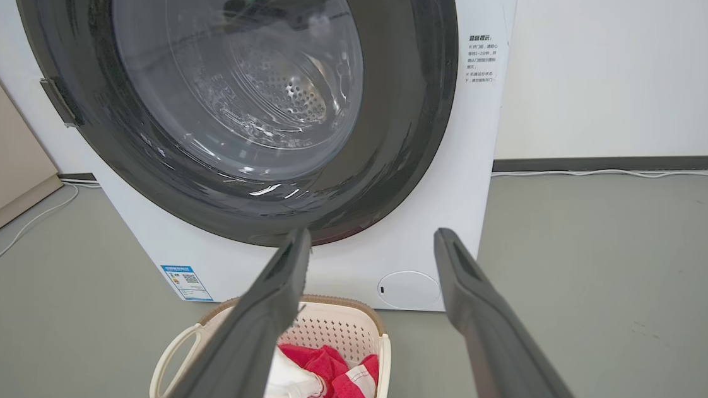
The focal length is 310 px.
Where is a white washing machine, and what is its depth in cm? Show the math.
Pixel: (273, 86)
Edge pixels: (81, 134), (496, 134)
Size in pixels = 496 - 81 = 415 px
Actual size ≈ 56.5 cm
Depth = focal length * actual size / size in pixels = 310 * 56.5 / 415 = 42.2 cm
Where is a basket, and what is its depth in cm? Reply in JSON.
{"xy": [337, 322], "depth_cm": 53.8}
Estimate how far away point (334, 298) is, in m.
0.522
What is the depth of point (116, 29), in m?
0.368
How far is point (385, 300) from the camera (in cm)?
62.2
